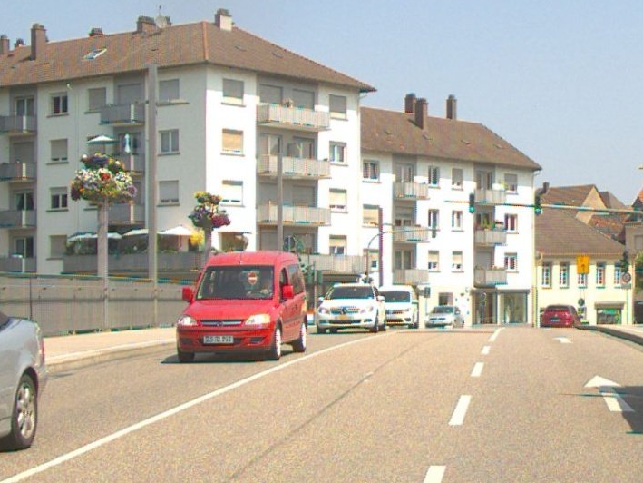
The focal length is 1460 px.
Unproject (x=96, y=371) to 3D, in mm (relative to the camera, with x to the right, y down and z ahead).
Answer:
(-3347, 1857, 22357)

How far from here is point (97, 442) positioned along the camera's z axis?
1261 centimetres

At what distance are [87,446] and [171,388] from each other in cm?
594

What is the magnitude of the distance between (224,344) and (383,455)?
12585mm

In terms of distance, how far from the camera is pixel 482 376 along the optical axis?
19.4m

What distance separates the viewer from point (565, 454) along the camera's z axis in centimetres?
1129

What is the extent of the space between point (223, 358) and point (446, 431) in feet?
38.5

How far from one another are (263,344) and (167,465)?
1277 centimetres

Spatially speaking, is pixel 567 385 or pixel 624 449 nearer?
pixel 624 449

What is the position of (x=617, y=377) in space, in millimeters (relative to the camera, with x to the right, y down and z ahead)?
(3984, 1742, 19490)

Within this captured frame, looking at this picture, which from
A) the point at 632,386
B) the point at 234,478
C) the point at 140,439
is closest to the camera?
the point at 234,478

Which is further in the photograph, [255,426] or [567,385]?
[567,385]

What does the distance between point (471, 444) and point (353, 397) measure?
14.5 ft

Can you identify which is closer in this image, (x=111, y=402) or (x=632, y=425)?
(x=632, y=425)

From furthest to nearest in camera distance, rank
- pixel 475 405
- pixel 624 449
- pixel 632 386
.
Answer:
pixel 632 386, pixel 475 405, pixel 624 449

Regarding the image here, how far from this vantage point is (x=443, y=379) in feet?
62.2

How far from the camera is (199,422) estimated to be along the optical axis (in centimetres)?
1399

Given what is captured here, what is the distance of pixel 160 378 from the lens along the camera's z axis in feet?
66.6

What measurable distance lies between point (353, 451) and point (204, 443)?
4.68ft

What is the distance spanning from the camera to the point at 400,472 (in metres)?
10.4

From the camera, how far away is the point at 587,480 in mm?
10007

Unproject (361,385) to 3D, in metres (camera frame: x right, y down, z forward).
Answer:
(0.49, 1.67, 17.81)

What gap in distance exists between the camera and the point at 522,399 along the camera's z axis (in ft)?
52.5
